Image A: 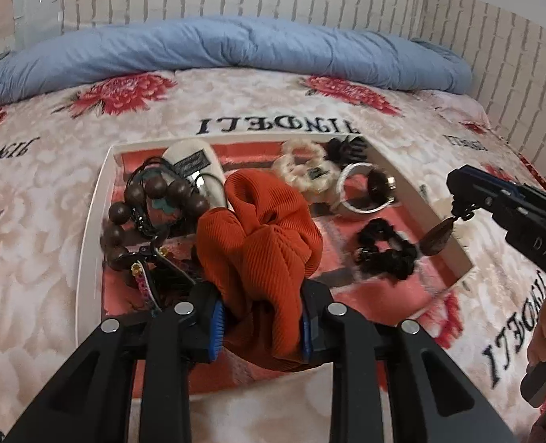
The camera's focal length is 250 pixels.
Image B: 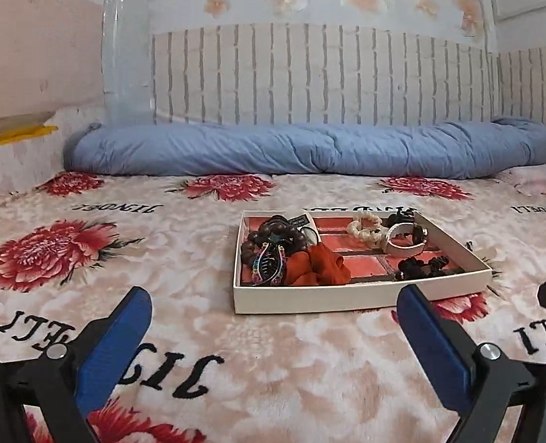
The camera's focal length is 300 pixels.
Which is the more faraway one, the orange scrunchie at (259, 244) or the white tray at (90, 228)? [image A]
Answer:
The white tray
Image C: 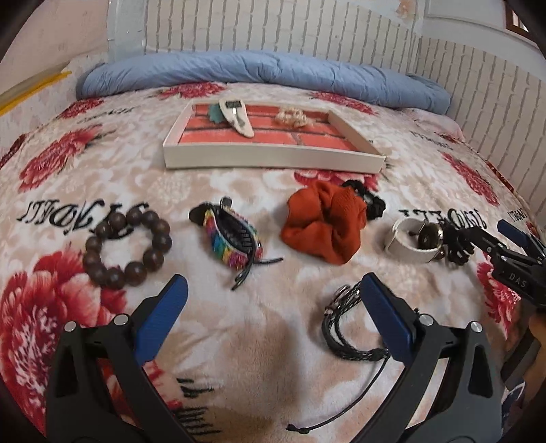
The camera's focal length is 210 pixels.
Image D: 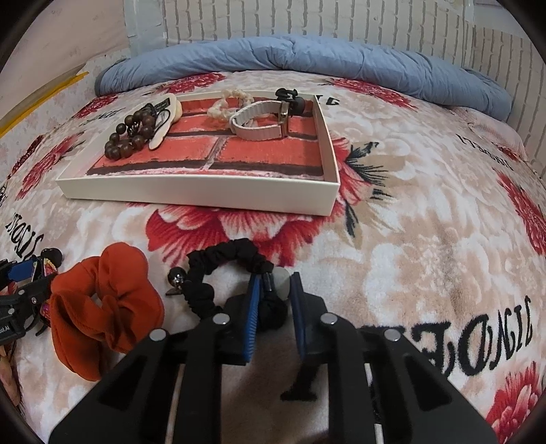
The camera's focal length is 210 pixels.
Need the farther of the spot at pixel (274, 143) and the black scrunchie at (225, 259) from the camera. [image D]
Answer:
The spot at pixel (274, 143)
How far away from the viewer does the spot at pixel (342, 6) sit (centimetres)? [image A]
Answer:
79.6cm
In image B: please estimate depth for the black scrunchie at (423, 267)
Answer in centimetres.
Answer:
37.2cm
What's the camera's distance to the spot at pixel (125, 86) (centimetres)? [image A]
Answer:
42.0cm
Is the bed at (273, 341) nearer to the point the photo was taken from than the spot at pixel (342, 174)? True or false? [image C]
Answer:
True
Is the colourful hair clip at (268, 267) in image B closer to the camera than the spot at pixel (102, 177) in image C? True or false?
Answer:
False
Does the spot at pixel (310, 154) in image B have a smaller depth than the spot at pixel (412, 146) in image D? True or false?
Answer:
False
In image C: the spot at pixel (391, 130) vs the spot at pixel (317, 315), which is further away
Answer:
The spot at pixel (391, 130)
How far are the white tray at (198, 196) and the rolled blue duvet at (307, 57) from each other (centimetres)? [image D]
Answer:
68.6cm
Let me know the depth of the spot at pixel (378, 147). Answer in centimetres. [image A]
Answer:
37.9cm
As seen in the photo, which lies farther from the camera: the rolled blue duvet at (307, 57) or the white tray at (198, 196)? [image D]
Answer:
The rolled blue duvet
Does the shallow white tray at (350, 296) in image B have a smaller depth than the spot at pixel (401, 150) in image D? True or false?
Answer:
False
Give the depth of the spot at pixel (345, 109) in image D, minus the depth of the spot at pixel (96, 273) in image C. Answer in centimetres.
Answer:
21.4cm
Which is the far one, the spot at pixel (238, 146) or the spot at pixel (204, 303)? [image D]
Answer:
The spot at pixel (238, 146)
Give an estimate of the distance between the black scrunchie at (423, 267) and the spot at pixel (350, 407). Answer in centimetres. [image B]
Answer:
24.1cm
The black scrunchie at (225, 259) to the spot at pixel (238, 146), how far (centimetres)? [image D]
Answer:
15.2cm
